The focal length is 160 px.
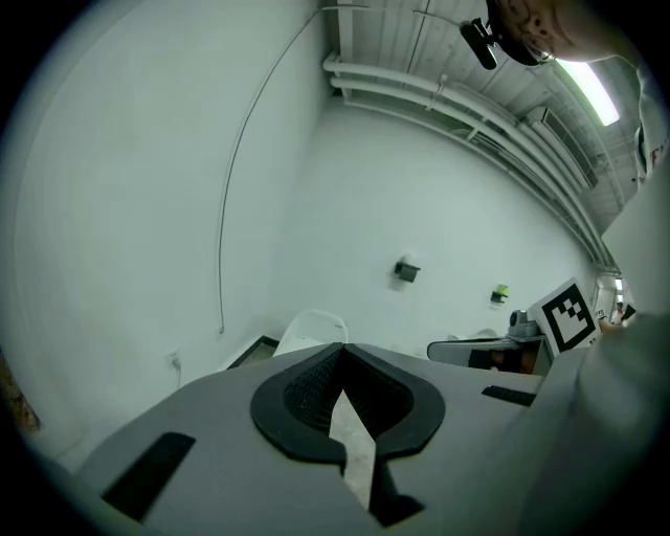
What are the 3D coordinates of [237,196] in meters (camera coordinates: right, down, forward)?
(-0.516, -0.358, 0.683)

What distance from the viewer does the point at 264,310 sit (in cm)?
135.2

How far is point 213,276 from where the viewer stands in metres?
0.662

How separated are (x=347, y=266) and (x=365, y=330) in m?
0.597

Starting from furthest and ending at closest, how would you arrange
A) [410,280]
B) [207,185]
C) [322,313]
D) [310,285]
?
[310,285]
[410,280]
[322,313]
[207,185]

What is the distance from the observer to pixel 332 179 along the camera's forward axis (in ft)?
4.192

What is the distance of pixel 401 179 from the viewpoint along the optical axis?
1247 mm

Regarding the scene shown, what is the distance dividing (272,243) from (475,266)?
1870 mm

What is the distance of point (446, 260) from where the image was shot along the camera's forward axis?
4.172 feet

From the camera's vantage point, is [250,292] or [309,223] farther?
[309,223]

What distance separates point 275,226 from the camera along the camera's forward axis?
1.187m

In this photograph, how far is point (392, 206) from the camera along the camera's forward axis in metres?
1.269

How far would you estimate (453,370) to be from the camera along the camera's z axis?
0.060m

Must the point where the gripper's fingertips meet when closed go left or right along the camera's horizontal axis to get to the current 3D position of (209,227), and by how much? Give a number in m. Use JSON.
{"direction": "left", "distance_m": 0.577}

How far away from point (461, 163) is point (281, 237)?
1.913 meters

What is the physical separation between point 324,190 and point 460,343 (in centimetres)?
139.5

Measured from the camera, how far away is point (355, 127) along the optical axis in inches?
48.37

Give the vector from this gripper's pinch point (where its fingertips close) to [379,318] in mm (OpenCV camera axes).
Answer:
(347, 405, 1224)

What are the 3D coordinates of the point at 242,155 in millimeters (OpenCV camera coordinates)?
(-469, -541, 604)

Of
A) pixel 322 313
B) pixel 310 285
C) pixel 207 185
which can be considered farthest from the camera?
pixel 310 285

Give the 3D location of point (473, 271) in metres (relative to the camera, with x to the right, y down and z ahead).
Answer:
(1.299, 0.047, 1.261)

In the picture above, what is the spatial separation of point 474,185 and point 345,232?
55.85 inches

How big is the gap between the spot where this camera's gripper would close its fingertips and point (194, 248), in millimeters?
738

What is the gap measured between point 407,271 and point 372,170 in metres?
0.929

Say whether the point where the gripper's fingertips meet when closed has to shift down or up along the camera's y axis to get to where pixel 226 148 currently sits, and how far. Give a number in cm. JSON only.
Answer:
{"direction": "up", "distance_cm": 56.2}

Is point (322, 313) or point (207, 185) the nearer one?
point (207, 185)

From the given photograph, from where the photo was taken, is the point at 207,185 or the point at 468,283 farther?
the point at 468,283
